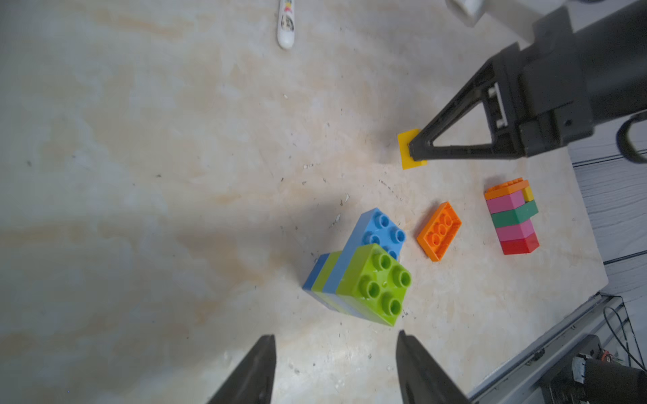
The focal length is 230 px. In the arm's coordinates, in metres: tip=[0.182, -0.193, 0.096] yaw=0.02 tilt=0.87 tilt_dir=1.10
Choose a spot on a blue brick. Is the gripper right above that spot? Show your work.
Blue brick: at (376, 230)
Spot straight below the gripper: (276, 317)
Error right in the image: about 0.045 m
Error up in the image: about 0.053 m
Image right, in the arm's axes = (cos(yaw), sin(yaw)) = (cos(0.02), sin(0.02)) = (1.000, 0.020)
Image up, in the arm's axes = (-sin(yaw), cos(yaw)) = (-0.020, 1.000)
Move = error right * image right + error up * image up = 0.045 * (1.000, 0.020) + 0.053 * (-0.020, 1.000) = (0.044, 0.054) m
Target = tip + move = (0.182, -0.193) + (0.044, 0.054) = (0.226, -0.139) m
Length of the move = sqrt(0.044^2 + 0.054^2) = 0.070 m
Lined up (within 0.02 m)? 0.070 >= 0.02, so no
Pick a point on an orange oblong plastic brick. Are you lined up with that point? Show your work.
Orange oblong plastic brick: at (439, 232)
Spot straight below the gripper: (276, 317)
Error right in the image: about 0.169 m
Error up in the image: about 0.071 m
Image right, in the arm's axes = (cos(yaw), sin(yaw)) = (cos(0.02), sin(0.02)) = (1.000, 0.020)
Image up, in the arm's axes = (-sin(yaw), cos(yaw)) = (-0.020, 1.000)
Move = error right * image right + error up * image up = 0.169 * (1.000, 0.020) + 0.071 * (-0.020, 1.000) = (0.168, 0.074) m
Target = tip + move = (0.182, -0.193) + (0.168, 0.074) = (0.350, -0.119) m
Length of the move = sqrt(0.168^2 + 0.074^2) = 0.184 m
Lined up (within 0.02 m)? 0.184 >= 0.02, so no
